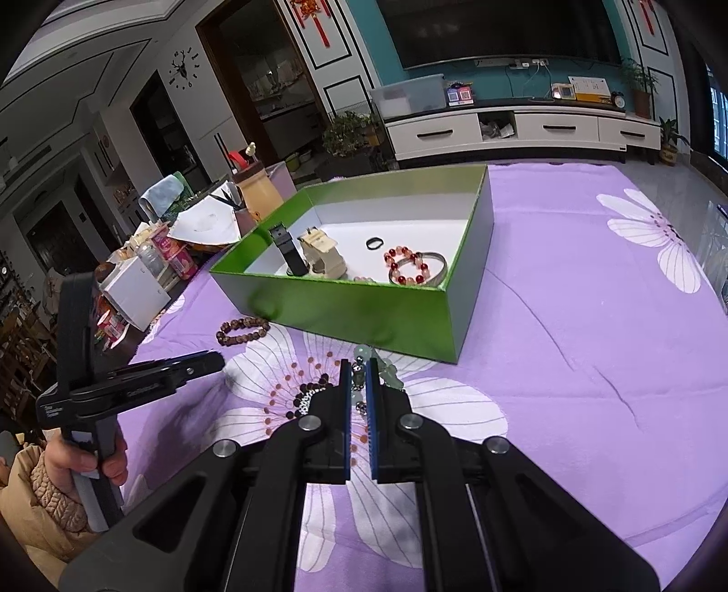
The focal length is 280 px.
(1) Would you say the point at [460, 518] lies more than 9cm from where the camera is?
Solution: No
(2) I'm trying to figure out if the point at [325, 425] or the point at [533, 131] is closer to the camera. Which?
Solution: The point at [325, 425]
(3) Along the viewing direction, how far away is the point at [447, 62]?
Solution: Approximately 133cm
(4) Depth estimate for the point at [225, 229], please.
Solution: Approximately 50cm
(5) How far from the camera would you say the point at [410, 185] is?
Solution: Approximately 33cm
